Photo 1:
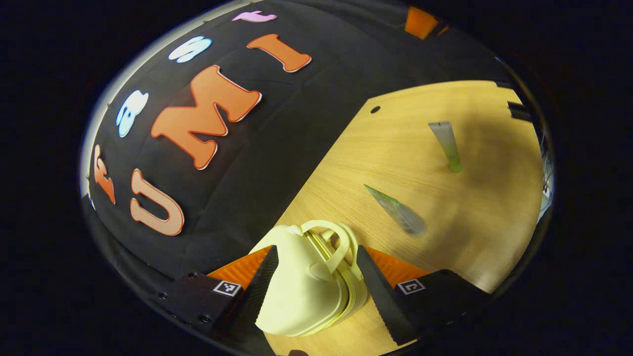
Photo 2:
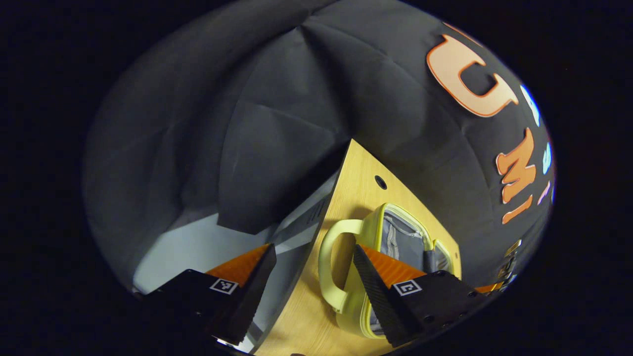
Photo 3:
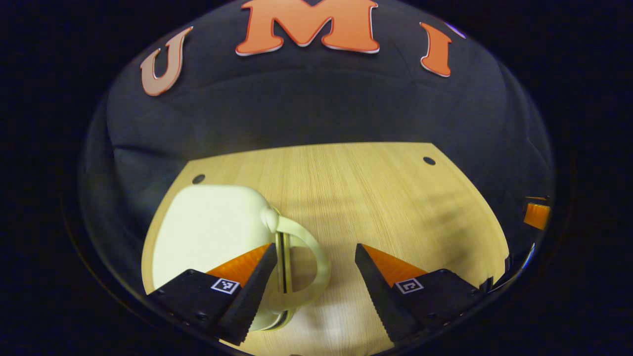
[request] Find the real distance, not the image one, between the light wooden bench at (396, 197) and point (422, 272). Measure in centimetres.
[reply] 38.8 cm
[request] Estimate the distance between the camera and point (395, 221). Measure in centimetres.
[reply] 37.2 cm
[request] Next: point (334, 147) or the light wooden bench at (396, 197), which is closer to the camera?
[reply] the light wooden bench at (396, 197)
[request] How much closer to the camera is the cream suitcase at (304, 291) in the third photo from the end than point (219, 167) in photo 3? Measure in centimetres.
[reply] 39.8 cm
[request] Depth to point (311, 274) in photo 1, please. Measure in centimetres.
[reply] 20.4 cm
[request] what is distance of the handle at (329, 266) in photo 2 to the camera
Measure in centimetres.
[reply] 15.4 cm
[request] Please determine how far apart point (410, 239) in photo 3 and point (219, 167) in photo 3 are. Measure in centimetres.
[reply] 73.1 cm
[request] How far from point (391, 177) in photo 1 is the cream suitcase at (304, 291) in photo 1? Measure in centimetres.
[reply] 30.6 cm
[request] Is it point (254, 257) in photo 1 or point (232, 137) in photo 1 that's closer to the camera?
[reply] point (254, 257) in photo 1
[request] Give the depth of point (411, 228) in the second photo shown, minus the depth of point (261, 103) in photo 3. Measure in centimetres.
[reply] -11.7 cm
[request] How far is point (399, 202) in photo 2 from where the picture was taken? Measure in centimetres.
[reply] 49.5 cm
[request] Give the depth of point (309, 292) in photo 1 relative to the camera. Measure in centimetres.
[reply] 17.9 cm
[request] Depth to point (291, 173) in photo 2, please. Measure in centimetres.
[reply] 66.7 cm
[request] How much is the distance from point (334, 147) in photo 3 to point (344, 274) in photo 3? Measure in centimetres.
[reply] 53.1 cm
